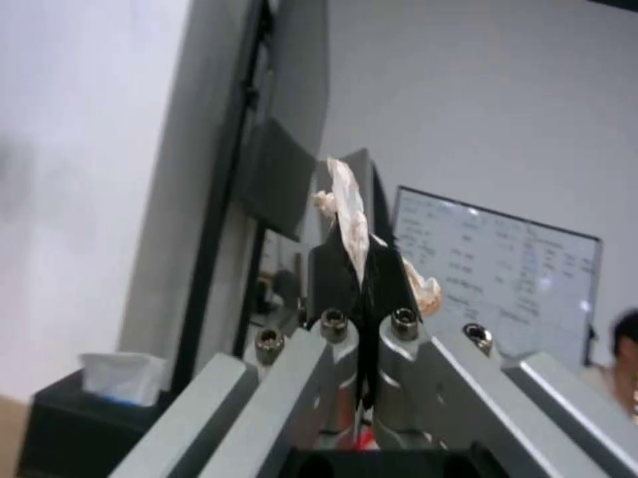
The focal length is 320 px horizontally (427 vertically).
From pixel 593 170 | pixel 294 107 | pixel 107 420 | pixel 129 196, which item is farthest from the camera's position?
pixel 593 170

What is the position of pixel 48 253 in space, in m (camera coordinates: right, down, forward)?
(-0.566, 0.021, 0.684)

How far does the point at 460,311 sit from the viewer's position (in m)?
2.645

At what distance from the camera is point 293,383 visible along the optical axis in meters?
0.071

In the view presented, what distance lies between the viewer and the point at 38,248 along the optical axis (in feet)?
2.250

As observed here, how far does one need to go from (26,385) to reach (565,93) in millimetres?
3462

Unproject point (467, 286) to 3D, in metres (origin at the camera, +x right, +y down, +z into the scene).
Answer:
(1.214, 0.286, 2.644)

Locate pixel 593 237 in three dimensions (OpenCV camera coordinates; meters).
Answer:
(2.189, -0.014, 2.574)

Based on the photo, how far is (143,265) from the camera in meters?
0.715

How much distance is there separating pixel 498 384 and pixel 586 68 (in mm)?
3516

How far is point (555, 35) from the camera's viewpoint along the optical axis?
2.675 m

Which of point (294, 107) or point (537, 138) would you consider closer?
point (294, 107)

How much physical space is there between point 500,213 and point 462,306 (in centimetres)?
65.0

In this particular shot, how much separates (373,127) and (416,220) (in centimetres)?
69.2

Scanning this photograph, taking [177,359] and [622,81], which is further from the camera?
[622,81]

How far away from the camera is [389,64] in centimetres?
278.7

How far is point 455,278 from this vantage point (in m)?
2.652

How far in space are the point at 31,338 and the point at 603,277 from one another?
3415mm

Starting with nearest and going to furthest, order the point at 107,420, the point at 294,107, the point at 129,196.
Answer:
the point at 107,420 → the point at 129,196 → the point at 294,107

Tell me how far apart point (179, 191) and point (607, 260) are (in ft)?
10.402

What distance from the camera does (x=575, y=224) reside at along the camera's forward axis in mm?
2591

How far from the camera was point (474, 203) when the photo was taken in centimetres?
268.0

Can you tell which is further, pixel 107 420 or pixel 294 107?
pixel 294 107
